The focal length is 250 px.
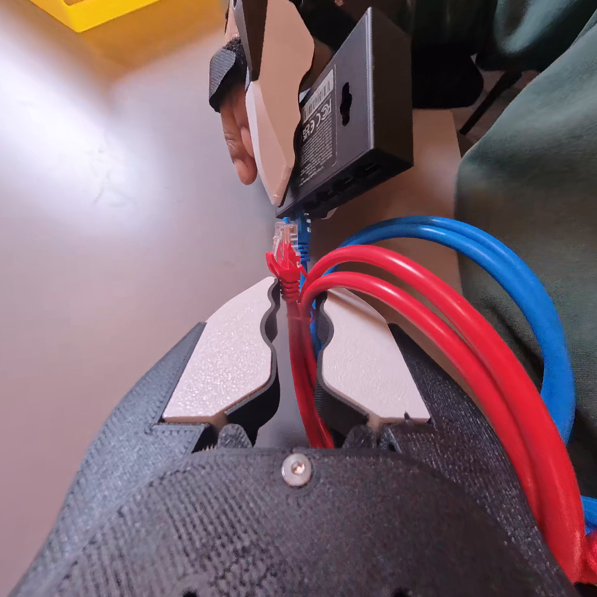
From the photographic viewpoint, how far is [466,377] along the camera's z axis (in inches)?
2.57

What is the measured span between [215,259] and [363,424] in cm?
14.7

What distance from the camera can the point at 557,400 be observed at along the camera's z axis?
0.079 metres

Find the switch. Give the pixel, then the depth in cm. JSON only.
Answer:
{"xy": [355, 113], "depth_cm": 9.7}

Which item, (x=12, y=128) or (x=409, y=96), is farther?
(x=12, y=128)

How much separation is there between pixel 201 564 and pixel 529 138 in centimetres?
28.4

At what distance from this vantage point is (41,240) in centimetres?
15.7

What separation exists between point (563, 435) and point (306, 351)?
9.4cm

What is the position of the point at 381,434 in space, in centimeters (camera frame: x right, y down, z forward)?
(2.1, 3.4, 6.3)

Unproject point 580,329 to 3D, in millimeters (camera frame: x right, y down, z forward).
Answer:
(162, 18, 144)

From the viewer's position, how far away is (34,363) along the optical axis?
0.135 metres

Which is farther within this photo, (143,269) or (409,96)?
(143,269)

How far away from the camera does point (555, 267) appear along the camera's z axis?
16.1 cm

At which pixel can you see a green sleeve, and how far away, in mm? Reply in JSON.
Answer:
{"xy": [533, 161], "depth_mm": 181}

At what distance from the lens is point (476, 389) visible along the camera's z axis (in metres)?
0.064

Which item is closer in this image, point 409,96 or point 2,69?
point 409,96

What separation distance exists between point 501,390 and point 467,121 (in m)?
0.956

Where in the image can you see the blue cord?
[312,323]

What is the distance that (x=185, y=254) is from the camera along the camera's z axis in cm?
17.3

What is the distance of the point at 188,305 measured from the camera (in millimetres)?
162

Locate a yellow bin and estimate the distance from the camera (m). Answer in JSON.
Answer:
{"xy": [97, 13], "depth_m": 0.220}
